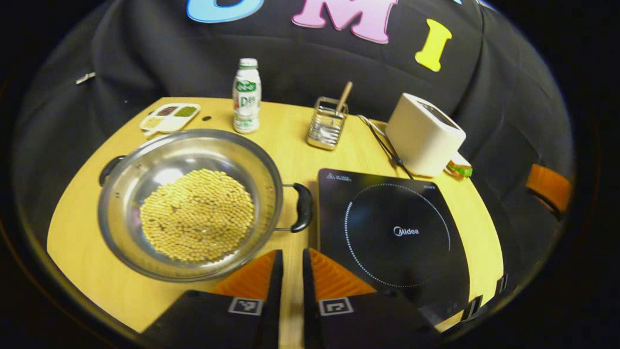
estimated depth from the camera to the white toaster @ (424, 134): 36.6 centimeters
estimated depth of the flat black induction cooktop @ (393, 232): 23.5 centimeters
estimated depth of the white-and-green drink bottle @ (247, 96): 35.5 centimeters
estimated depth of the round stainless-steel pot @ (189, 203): 24.5 centimeters
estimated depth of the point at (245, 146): 28.4 centimeters
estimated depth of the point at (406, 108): 44.2 centimeters
